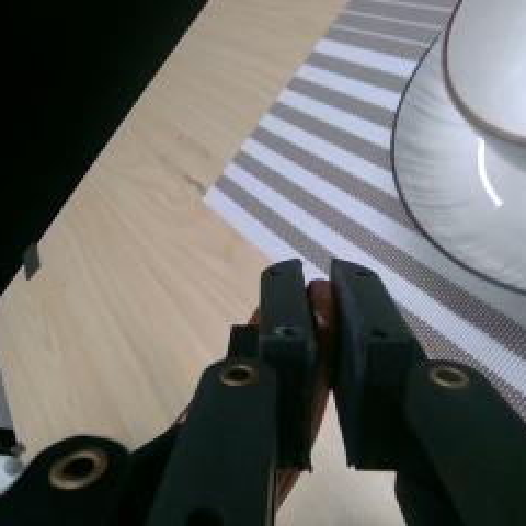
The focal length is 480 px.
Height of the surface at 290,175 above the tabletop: 0.0 cm
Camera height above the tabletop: 21.7 cm
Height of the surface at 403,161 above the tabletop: 3.1 cm
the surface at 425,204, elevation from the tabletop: 2.6 cm
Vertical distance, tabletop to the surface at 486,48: 6.5 cm
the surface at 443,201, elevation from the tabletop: 1.8 cm
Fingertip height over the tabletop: 12.9 cm
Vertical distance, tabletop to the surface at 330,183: 0.0 cm
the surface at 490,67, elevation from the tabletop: 6.1 cm
